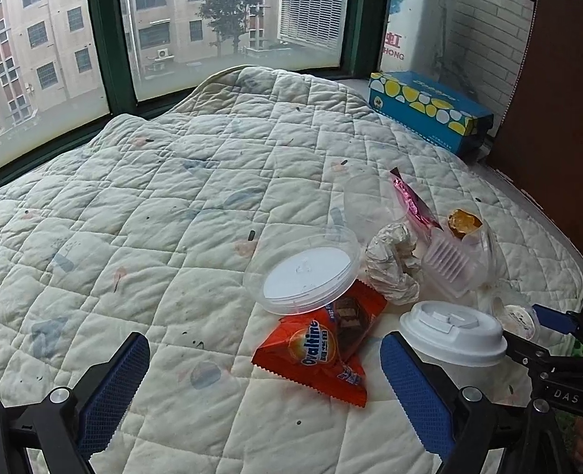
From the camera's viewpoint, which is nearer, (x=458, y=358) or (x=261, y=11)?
(x=458, y=358)

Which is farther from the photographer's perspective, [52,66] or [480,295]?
[52,66]

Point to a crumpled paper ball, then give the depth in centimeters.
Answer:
[393, 260], 21.7 centimeters

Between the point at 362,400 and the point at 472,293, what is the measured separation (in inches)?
6.72

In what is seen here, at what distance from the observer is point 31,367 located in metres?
0.158

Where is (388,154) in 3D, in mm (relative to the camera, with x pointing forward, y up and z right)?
(415, 126, 149)

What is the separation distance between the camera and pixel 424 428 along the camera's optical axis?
69 millimetres

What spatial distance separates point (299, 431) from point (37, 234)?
36.5cm

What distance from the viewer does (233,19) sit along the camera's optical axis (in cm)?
48.2

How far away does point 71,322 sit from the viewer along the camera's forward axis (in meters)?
0.198

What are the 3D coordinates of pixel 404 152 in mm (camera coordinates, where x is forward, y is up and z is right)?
(434, 138, 185)

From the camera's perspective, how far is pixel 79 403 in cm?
5.5

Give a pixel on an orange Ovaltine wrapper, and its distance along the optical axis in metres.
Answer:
[321, 348], 0.170 metres

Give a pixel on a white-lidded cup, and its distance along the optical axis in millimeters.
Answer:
[451,341], 170 millimeters

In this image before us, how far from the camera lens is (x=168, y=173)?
348mm

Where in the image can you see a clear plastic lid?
(303, 279)

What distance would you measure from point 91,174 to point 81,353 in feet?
0.905

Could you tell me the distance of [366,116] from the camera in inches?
20.02

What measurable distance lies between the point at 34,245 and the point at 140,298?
0.184 metres

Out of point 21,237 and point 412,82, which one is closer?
point 21,237

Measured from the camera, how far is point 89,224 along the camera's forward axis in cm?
27.9

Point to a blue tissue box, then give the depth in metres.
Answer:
(427, 114), 0.445 metres
